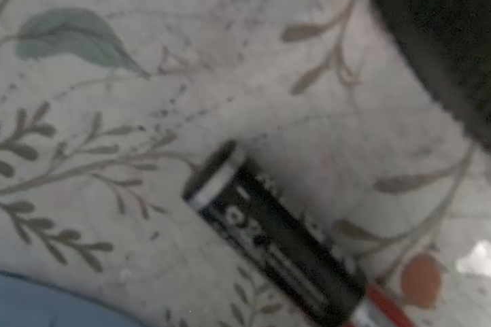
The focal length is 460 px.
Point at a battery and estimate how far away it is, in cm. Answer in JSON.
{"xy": [233, 193], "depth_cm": 7.3}
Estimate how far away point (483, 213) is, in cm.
7.6
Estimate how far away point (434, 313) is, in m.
0.083
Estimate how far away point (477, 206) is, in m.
0.076
